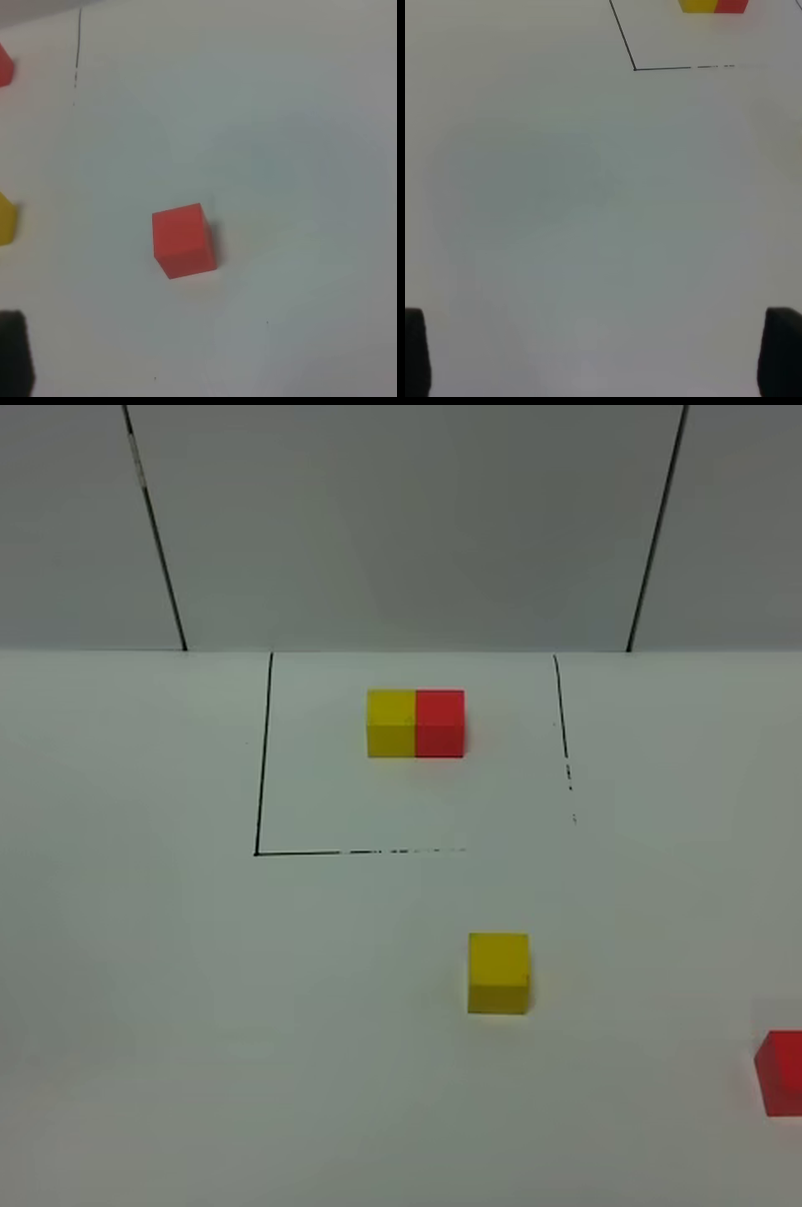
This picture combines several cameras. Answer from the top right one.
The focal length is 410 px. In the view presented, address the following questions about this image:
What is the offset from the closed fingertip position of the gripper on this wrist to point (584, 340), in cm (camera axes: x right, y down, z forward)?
(-1.4, 7.1, 19.9)

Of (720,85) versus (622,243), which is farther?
(720,85)

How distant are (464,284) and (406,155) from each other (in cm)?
14.0

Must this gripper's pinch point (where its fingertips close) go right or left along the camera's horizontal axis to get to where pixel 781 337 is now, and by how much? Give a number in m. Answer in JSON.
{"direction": "right", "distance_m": 0.042}

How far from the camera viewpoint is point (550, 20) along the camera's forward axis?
49.1cm

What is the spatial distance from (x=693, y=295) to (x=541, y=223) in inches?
5.32

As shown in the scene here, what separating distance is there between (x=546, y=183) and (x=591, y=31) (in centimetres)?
22.4

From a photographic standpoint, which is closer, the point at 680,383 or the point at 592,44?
the point at 680,383

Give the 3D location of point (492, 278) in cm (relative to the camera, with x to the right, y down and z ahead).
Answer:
(-8.7, 6.2, 31.8)

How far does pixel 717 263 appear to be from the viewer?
346 mm

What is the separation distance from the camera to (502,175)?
367 mm

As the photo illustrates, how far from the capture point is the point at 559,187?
1.205ft

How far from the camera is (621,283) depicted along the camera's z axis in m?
0.327

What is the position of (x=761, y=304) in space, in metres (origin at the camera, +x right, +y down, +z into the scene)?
(0.123, 0.082, 0.332)

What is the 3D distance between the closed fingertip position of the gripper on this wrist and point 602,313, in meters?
0.217

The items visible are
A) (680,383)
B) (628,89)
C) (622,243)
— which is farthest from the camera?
(628,89)

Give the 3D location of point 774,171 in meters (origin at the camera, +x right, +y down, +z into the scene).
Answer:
(0.163, -0.026, 0.402)

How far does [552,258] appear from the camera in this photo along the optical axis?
1.087 ft

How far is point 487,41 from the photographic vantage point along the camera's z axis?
459 millimetres

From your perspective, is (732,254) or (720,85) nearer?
(732,254)

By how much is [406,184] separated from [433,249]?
0.071 m

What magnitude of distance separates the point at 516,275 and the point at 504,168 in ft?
0.341

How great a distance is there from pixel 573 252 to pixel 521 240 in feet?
0.144

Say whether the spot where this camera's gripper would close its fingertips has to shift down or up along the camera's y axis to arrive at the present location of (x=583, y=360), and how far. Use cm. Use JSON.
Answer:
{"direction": "down", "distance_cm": 8.2}

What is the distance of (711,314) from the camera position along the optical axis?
1.060 feet

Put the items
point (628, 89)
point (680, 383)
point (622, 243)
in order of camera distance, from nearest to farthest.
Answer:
point (680, 383)
point (622, 243)
point (628, 89)

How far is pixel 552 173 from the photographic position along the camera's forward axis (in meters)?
0.375
